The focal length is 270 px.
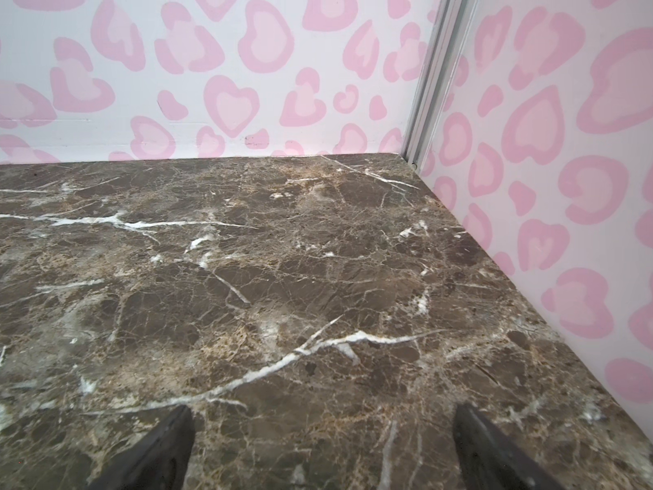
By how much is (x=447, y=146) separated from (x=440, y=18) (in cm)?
15.7

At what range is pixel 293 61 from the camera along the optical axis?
371 mm

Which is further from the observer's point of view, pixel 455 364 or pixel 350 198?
pixel 350 198

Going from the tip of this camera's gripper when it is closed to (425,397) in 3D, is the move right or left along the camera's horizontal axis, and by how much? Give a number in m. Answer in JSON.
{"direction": "right", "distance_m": 0.069}

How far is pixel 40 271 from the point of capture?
22.6 cm

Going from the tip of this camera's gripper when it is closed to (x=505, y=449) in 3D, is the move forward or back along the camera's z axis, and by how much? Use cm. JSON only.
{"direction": "back", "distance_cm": 2.3}

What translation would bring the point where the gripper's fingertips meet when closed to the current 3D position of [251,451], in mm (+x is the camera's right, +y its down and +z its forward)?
(-41, 59, 61)

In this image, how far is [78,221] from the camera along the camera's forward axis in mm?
271

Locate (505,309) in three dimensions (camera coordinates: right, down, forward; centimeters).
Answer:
(15.8, 5.3, 24.3)

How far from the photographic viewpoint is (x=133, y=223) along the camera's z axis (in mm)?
276

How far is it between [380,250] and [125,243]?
247mm

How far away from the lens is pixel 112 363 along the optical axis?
0.591ft

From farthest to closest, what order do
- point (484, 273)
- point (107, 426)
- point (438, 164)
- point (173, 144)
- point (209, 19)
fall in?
point (438, 164) → point (173, 144) → point (209, 19) → point (484, 273) → point (107, 426)

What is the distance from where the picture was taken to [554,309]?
0.967ft

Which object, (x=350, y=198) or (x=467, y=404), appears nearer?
(x=467, y=404)

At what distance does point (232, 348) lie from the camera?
0.643 ft

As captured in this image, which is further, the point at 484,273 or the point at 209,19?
the point at 209,19

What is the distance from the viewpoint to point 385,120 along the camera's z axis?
0.453 meters

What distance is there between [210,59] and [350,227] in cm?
27.1

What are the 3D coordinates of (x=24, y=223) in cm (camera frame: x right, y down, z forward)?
(-29.3, -1.9, 26.2)

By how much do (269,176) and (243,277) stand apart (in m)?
0.167

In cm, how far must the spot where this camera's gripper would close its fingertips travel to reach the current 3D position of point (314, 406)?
9.2

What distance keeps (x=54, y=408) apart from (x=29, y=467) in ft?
0.089

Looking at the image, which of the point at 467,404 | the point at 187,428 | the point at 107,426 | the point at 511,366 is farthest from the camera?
the point at 511,366

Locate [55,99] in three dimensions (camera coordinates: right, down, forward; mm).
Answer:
(-334, -168, 334)

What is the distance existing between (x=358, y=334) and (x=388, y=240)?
0.378ft

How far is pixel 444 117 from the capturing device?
0.428m
